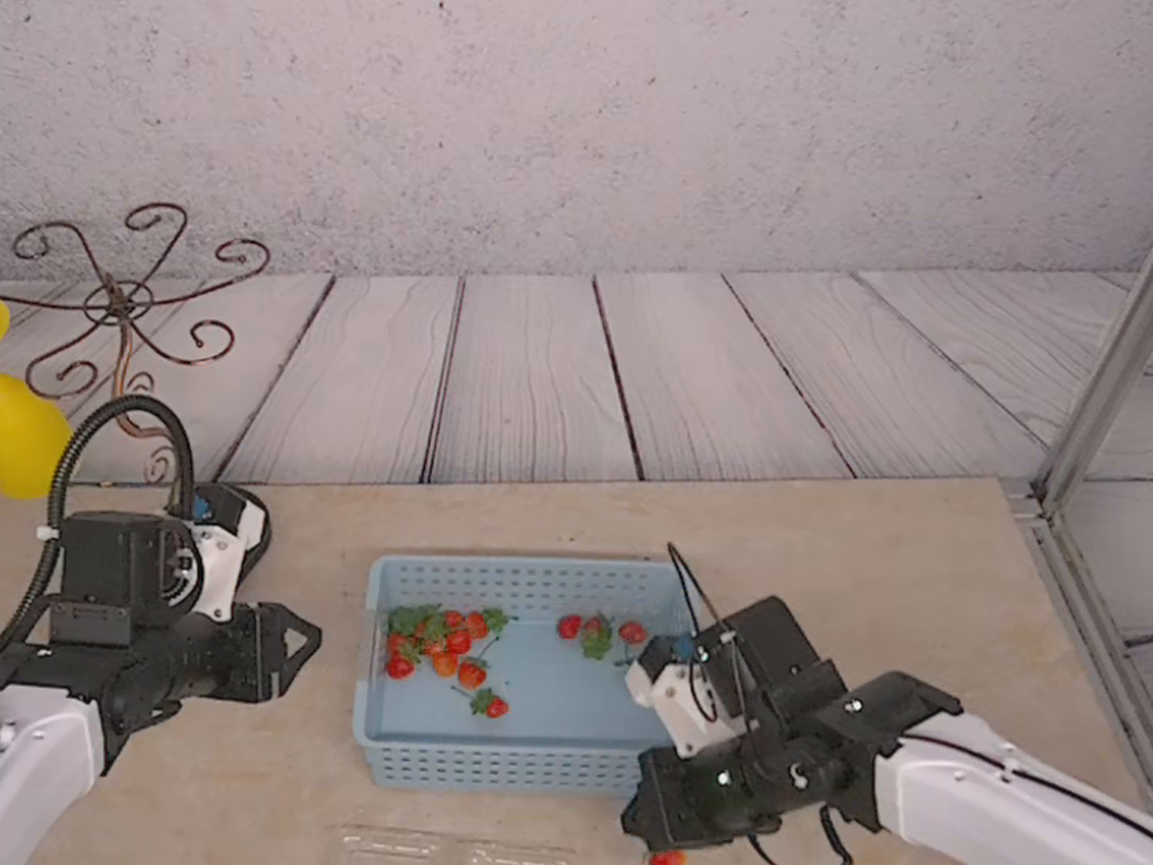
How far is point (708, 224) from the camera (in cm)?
104.5
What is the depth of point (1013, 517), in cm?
122.2
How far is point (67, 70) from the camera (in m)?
0.936
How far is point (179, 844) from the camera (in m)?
0.977
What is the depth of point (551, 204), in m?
1.027
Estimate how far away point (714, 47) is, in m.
0.919
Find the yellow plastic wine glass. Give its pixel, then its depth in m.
(10, 426), 0.954 m
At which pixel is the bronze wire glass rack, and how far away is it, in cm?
(125, 306), 93.9 cm
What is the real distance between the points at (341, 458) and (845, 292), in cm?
52.5
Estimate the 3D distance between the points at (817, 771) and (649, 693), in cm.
20.3
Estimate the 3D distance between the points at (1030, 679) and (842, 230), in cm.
45.0
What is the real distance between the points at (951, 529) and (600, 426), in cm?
38.3
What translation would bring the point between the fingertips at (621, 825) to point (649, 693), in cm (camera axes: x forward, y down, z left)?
-4.2, -10.3, -1.3
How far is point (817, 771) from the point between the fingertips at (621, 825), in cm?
25.9
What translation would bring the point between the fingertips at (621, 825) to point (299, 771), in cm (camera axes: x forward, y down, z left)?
15.2, -1.4, 25.8
